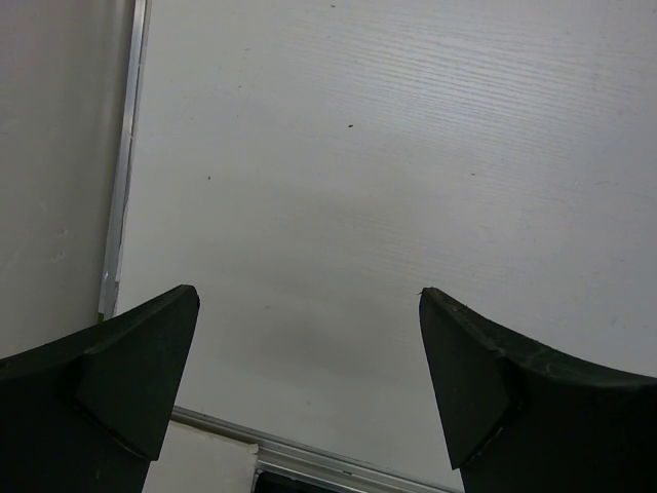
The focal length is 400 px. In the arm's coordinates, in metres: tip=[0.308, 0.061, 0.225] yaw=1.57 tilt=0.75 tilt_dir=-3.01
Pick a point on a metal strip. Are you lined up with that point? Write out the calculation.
Metal strip: at (343, 475)
Spot straight below the gripper: (346, 234)
Gap right in the picture ≈ -0.003 m
Gap up in the picture ≈ -0.247 m
Picture right, in the arm's axes = (cos(yaw), sin(yaw)) = (cos(1.57), sin(1.57)) = (0.001, 1.000)
Picture up, in the arm's axes = (-sin(yaw), cos(yaw)) = (-1.000, 0.001)
Move = gap right · picture right + gap up · picture up = -0.003 · (0.001, 1.000) + (-0.247) · (-1.000, 0.001) = (0.247, -0.003) m
New position = tip + move = (0.308, 0.061) + (0.247, -0.003) = (0.555, 0.058) m
Distance to move = √(0.247² + (-0.003)²) = 0.247 m
Lined up (within 0.02 m)? 0.247 ≥ 0.02, so no
